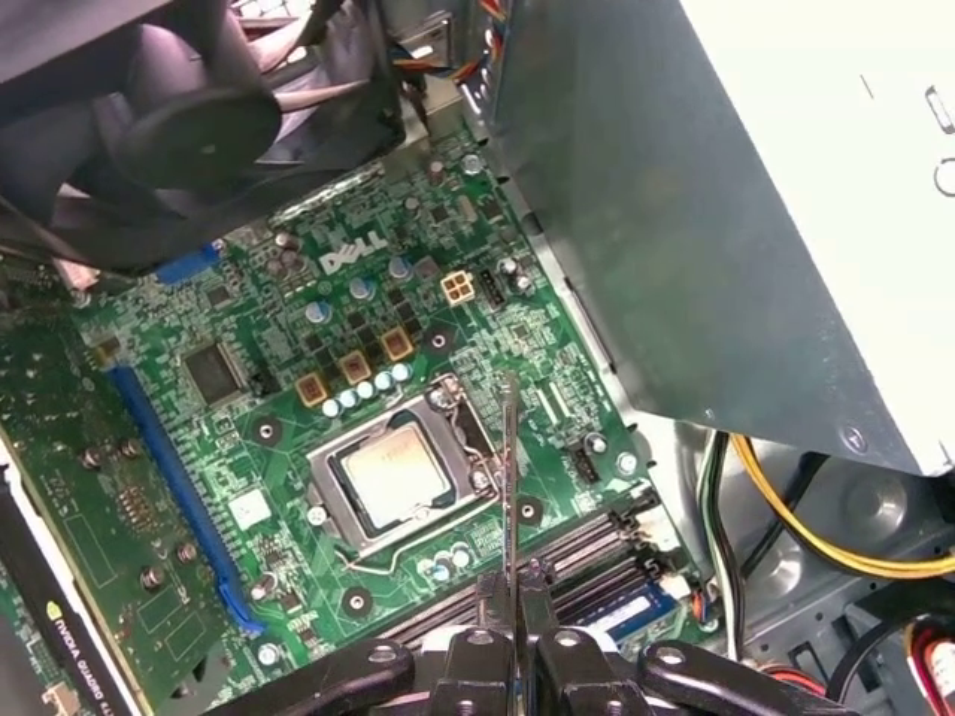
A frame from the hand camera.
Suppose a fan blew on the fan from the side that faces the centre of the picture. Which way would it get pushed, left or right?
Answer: left
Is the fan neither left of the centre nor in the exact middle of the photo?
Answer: no
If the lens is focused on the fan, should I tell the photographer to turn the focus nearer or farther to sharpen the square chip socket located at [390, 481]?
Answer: farther
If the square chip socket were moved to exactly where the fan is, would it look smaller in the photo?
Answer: no
